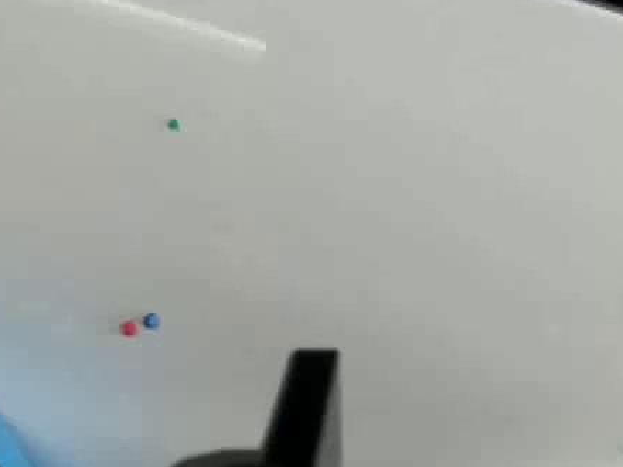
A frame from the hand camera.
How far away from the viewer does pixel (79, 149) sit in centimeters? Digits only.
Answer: 39.4
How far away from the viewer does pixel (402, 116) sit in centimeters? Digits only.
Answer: 37.8
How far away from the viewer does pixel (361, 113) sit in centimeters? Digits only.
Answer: 37.9
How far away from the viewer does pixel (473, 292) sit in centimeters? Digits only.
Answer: 39.1
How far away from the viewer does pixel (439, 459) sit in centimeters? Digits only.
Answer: 41.0
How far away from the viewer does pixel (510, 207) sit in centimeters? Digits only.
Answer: 38.2
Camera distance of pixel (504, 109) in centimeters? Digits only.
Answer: 37.3
